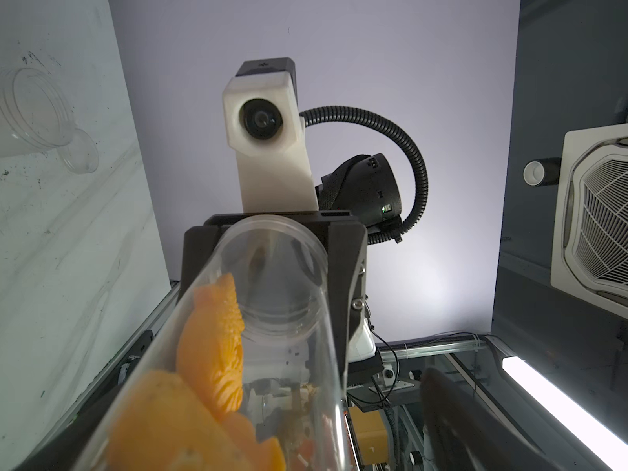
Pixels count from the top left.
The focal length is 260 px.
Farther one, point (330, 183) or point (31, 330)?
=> point (31, 330)
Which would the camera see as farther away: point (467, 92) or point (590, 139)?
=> point (590, 139)
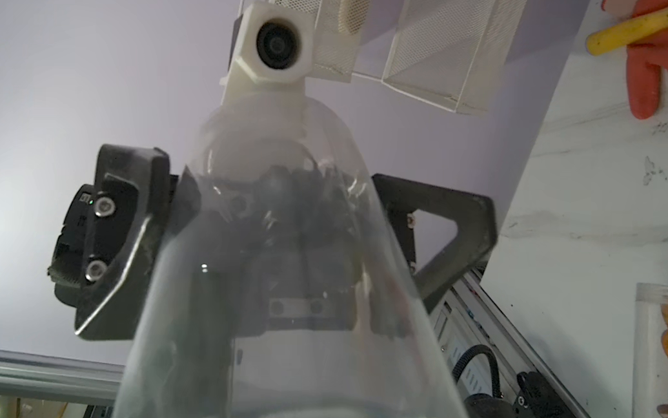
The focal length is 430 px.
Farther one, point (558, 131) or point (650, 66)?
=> point (558, 131)
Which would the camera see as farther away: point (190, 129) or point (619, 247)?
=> point (190, 129)
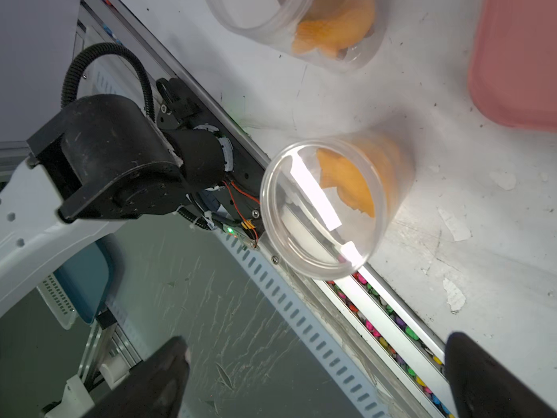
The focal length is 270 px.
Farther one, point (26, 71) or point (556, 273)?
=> point (26, 71)
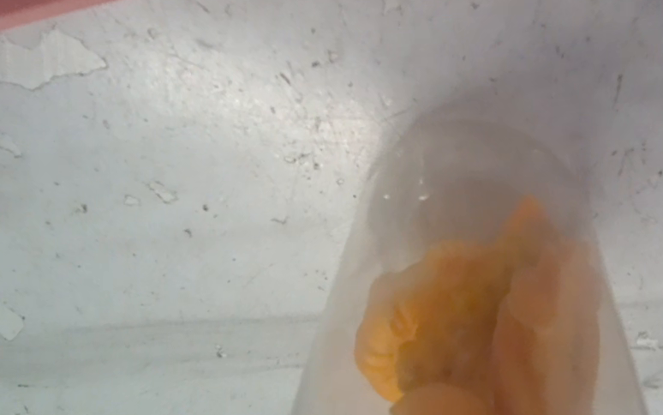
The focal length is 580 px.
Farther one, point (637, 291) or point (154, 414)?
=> point (154, 414)
